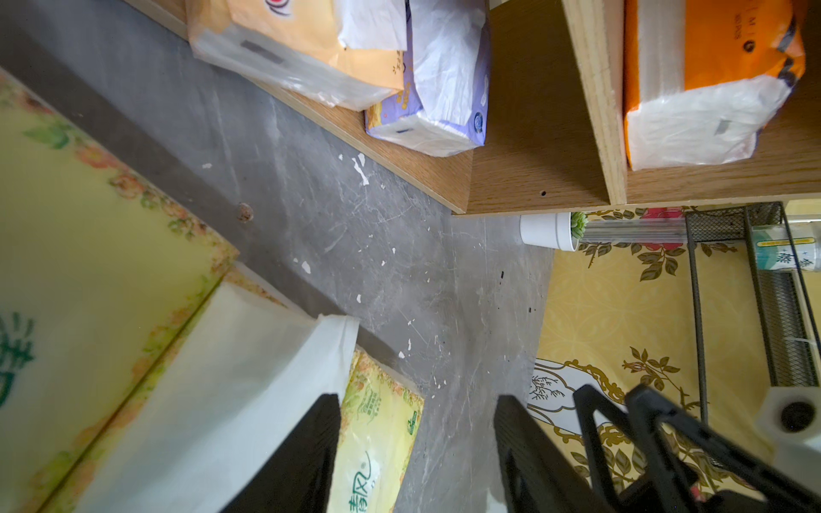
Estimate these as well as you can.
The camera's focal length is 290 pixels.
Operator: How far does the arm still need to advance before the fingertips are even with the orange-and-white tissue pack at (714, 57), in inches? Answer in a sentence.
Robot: In the gripper's forward direction, the gap from the tips to the orange-and-white tissue pack at (714, 57) measures 4.7in.
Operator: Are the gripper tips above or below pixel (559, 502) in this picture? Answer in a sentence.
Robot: The gripper tips appear above pixel (559, 502) in the picture.
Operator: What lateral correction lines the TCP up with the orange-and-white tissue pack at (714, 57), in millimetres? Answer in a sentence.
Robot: I need to move sideways to line up with the orange-and-white tissue pack at (714, 57), and the move is 164mm right.
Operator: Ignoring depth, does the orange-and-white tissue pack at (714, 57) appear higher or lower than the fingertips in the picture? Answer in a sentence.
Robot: The orange-and-white tissue pack at (714, 57) is higher in the picture.
